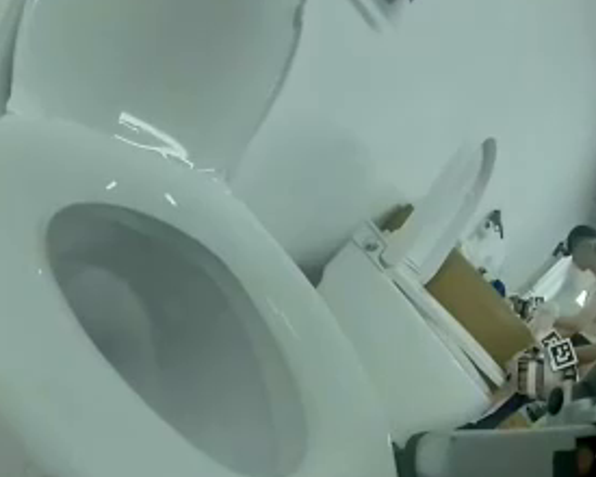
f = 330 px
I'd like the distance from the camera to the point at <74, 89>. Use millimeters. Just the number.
326
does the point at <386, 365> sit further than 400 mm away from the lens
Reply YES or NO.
YES
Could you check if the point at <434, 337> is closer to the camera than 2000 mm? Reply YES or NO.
YES
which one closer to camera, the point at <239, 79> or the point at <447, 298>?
point at <239, 79>
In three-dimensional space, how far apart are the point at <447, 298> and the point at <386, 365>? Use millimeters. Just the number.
435
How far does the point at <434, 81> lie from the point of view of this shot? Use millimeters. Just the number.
1127
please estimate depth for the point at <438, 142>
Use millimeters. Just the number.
1331
